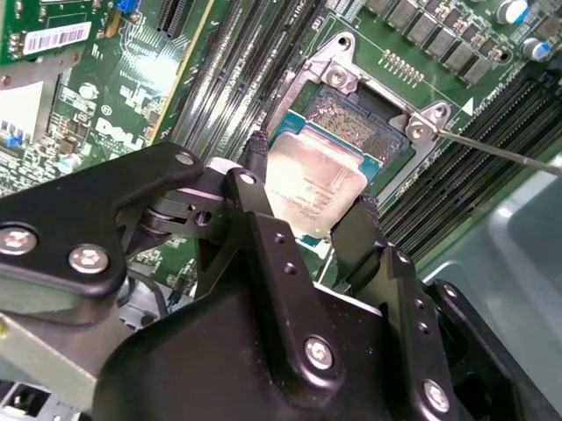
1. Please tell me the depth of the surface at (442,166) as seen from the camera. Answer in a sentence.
From the lens, the surface at (442,166) is about 177 mm away.
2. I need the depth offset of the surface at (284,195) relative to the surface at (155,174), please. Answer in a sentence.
Relative to the camera, the surface at (284,195) is deeper than the surface at (155,174) by 56 mm.
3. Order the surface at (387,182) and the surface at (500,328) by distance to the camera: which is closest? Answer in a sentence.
Looking at the surface at (387,182) and the surface at (500,328), what sits nearer the lens is the surface at (500,328).
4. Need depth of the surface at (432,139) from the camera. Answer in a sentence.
The range from the camera to the surface at (432,139) is 168 mm.
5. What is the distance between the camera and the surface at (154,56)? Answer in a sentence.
Relative to the camera, the surface at (154,56) sits at a depth of 159 mm.
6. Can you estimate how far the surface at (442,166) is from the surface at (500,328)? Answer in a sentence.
Measured in 3D, the distance from the surface at (500,328) to the surface at (442,166) is 81 mm.
